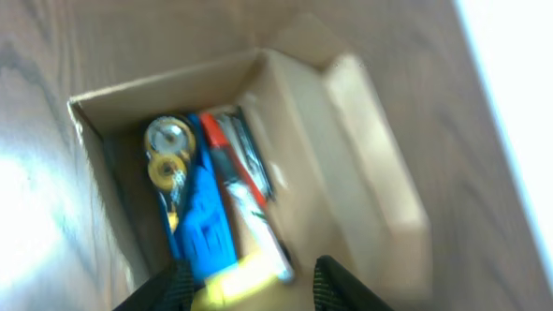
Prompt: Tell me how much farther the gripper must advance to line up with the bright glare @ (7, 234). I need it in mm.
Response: Approx. 123 millimeters.

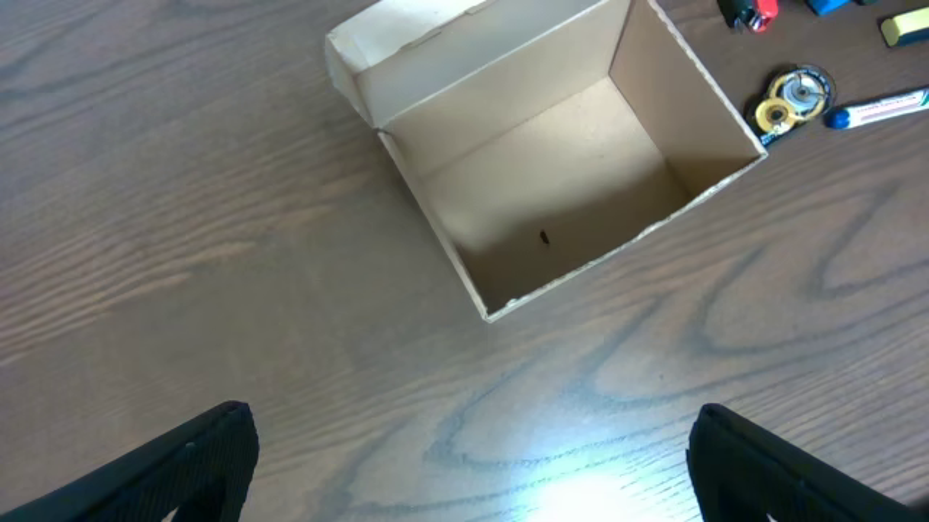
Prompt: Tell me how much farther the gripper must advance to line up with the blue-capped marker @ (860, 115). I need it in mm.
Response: Approx. 295 millimeters.

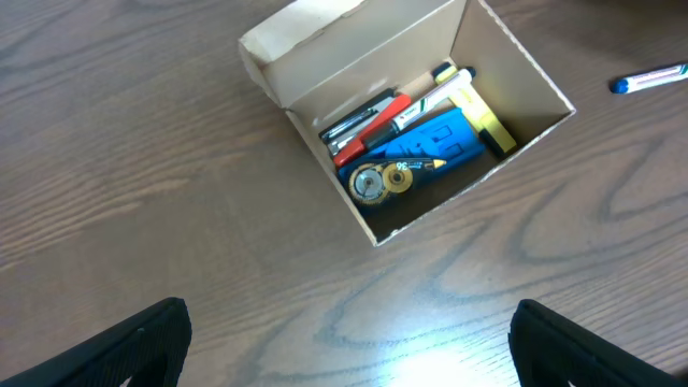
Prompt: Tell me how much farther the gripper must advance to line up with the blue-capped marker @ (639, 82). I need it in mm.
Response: Approx. 296 millimeters.

